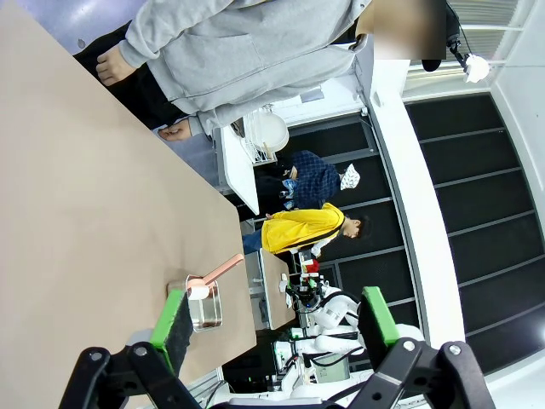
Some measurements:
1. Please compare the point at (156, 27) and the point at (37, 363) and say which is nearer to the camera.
the point at (37, 363)
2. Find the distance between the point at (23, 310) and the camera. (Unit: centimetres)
roughly 26.7 cm
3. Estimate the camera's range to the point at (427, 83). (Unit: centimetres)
roughly 487.9 cm
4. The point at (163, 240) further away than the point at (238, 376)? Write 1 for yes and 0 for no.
0
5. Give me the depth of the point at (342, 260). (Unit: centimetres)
roughly 490.6 cm
